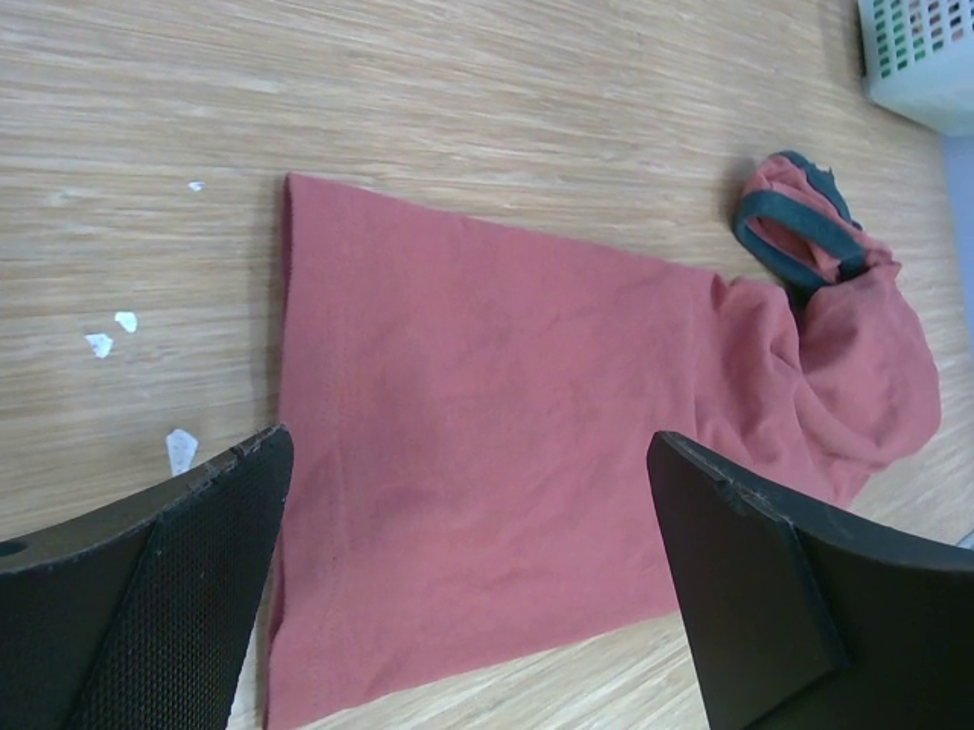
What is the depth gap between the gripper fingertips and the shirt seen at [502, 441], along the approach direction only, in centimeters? About 6.4 centimeters.
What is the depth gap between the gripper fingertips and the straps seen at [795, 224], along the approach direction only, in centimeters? About 22.3 centimeters.
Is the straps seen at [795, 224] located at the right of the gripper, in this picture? Yes.
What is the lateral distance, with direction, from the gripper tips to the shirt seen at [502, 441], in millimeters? Right 10 millimeters.
